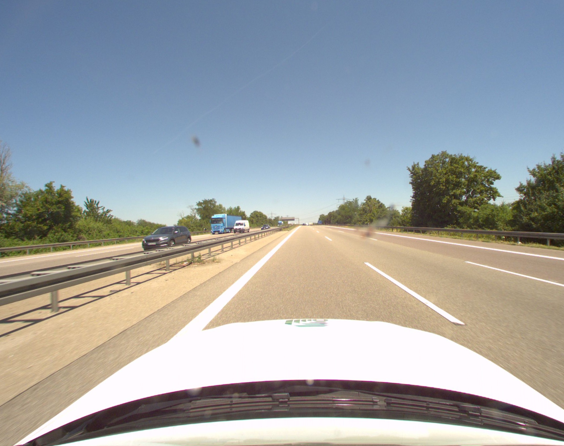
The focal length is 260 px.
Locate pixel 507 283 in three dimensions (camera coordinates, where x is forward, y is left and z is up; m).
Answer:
(5.87, -5.37, -1.42)

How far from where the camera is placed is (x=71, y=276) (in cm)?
512

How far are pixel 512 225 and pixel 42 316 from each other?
26.6 meters

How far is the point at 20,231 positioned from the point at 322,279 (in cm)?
3432

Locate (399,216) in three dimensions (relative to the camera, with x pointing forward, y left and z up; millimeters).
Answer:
(49037, -22786, 1251)

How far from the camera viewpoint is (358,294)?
18.0 ft

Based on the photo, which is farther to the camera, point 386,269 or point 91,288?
point 386,269

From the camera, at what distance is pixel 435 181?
31553mm

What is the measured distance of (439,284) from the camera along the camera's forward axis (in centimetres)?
606

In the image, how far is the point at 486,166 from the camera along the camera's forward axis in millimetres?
29745

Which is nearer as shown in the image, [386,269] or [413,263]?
[386,269]

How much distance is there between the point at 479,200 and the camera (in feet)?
91.8

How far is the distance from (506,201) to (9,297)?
32233 mm

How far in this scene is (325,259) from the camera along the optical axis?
34.8ft

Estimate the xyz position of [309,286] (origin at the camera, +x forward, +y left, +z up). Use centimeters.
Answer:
(627, -68, -148)

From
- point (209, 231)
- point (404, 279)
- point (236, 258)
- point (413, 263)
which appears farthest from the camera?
point (209, 231)

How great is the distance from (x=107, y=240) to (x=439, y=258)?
33.7m

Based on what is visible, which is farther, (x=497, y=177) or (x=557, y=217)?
(x=497, y=177)

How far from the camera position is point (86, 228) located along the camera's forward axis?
3700 centimetres

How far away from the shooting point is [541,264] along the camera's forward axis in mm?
8297

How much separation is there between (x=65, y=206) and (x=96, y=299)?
104ft

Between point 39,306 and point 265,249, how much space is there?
33.2 ft

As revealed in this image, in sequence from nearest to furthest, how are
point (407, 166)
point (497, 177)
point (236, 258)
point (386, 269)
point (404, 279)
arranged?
point (404, 279), point (386, 269), point (236, 258), point (497, 177), point (407, 166)
